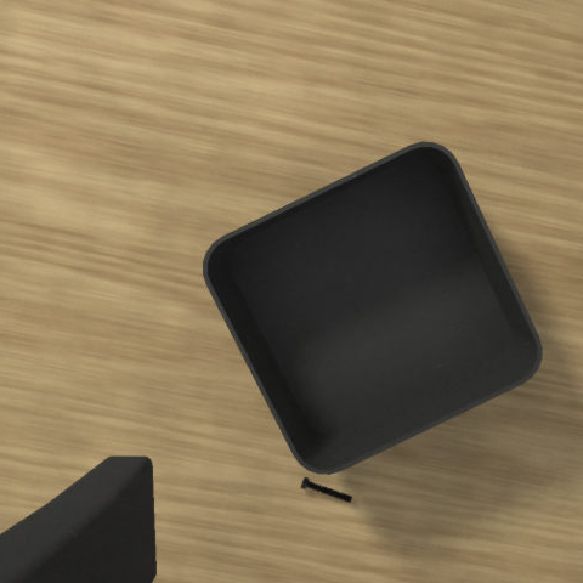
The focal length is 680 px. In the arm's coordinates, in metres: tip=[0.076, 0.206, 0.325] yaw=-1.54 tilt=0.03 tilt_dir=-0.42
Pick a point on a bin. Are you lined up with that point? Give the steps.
Bin: at (373, 309)
Spot straight below the gripper: (373, 304)
Offset right in the image ≈ 0.001 m
Offset up in the image ≈ -0.003 m
Image right, in the arm's axes = (cos(yaw), sin(yaw)) = (cos(-1.54), sin(-1.54)) = (0.031, -1.000)
Image up, in the arm's axes = (-sin(yaw), cos(yaw)) = (1.000, 0.031)
Move = offset right × image right + offset up × image up = 0.001 × (0.031, -1.000) + (-0.003) × (1.000, 0.031) = (-0.003, -0.001) m
Goal = tip + move = (0.076, 0.206) + (-0.003, -0.001) = (0.073, 0.205) m
Length of the move = √((-0.003)² + (-0.001)²) = 0.003 m
Lined up (within 0.02 m)? 0.003 < 0.02, so yes
